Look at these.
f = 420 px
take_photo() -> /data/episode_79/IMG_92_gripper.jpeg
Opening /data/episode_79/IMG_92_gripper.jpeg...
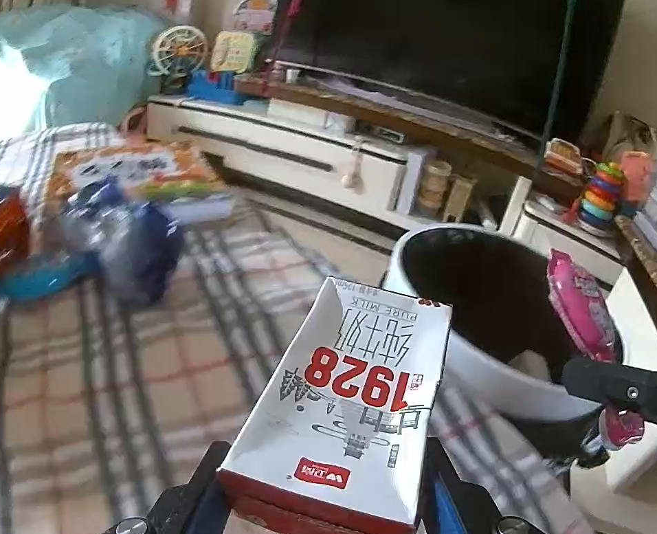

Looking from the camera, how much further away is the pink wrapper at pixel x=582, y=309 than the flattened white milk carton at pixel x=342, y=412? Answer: 6.8 centimetres
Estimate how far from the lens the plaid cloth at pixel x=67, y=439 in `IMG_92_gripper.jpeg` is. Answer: 15.6 centimetres
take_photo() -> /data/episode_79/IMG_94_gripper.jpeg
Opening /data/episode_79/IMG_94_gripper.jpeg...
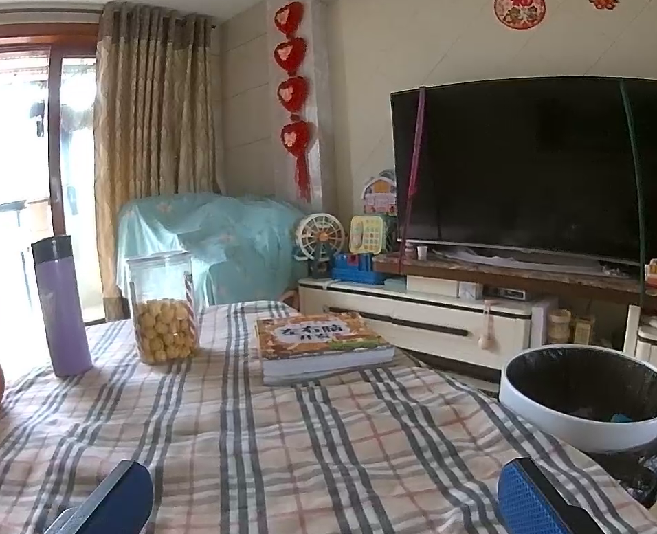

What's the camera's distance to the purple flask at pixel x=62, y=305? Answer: 50.4 centimetres
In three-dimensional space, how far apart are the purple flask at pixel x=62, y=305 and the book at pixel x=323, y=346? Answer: 36.6 centimetres
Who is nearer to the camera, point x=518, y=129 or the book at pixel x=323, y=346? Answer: the book at pixel x=323, y=346
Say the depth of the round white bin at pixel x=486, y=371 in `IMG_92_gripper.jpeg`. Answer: 22.2 centimetres
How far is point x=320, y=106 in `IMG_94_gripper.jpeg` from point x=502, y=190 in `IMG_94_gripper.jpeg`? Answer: 116.8 centimetres
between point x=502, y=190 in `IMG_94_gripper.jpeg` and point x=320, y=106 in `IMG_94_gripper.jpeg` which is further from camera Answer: point x=320, y=106 in `IMG_94_gripper.jpeg`
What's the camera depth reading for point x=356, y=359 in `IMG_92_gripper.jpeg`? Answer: 12.2 centimetres
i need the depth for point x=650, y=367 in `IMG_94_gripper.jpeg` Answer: 37.6 centimetres
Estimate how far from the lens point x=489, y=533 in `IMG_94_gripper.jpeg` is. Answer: 21.0 centimetres
